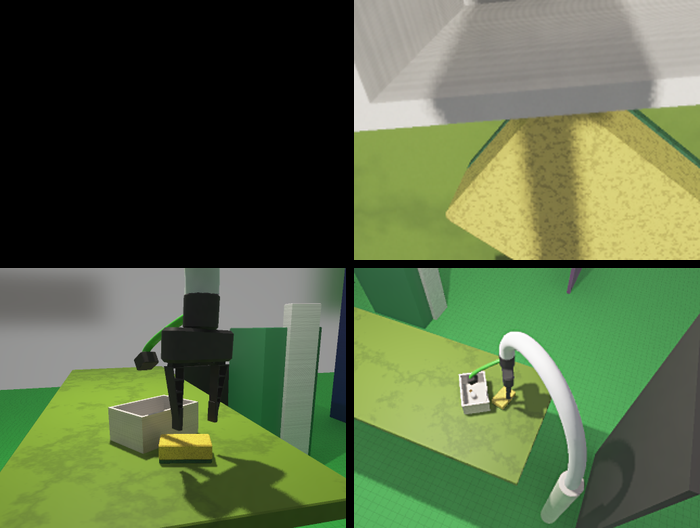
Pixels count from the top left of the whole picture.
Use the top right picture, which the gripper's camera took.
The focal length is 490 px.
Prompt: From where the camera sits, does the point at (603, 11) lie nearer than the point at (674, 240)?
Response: yep

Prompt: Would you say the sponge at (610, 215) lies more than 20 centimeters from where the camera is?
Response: nope

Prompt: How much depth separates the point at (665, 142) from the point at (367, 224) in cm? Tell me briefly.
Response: I'd say 4.9 centimeters.

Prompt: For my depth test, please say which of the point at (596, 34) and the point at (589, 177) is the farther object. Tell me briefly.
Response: The point at (589, 177) is the farther one.

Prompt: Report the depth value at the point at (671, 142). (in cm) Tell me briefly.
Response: It's about 15.4 centimeters away.

